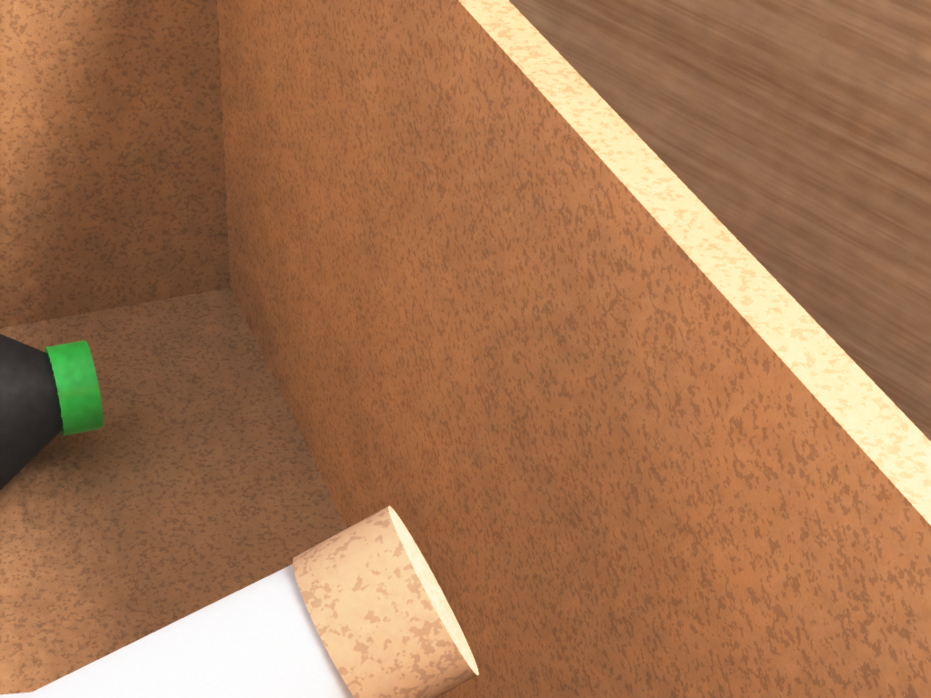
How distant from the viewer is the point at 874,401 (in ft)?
0.753

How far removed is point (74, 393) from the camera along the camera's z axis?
0.504m

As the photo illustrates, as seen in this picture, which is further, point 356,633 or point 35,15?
point 35,15

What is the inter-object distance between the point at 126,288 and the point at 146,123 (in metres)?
0.071

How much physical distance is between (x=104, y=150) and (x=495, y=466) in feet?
0.850

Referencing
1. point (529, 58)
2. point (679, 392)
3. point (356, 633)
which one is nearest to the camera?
point (356, 633)

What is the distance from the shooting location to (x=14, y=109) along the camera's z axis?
0.540 m

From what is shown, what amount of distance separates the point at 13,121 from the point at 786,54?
267mm

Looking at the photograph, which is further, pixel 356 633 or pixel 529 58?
pixel 529 58

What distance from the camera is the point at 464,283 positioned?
363 millimetres

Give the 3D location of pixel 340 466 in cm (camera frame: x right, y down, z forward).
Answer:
(-4.1, 3.8, 50.6)

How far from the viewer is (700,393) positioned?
0.263m

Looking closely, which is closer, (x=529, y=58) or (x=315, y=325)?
(x=529, y=58)

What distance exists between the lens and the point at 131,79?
0.550m

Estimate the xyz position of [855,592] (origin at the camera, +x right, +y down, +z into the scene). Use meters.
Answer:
(0.057, 0.036, 0.229)

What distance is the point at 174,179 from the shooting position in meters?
0.580

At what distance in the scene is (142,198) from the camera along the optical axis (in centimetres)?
58.0

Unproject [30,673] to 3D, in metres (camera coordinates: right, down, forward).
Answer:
(-0.128, 0.095, 0.458)

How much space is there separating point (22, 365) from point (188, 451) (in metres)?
0.069

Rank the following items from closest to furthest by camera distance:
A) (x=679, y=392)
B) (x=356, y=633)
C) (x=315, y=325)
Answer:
(x=356, y=633) < (x=679, y=392) < (x=315, y=325)

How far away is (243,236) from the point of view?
22.78 inches

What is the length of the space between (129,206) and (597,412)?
32.1cm

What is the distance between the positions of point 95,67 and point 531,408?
0.273 meters
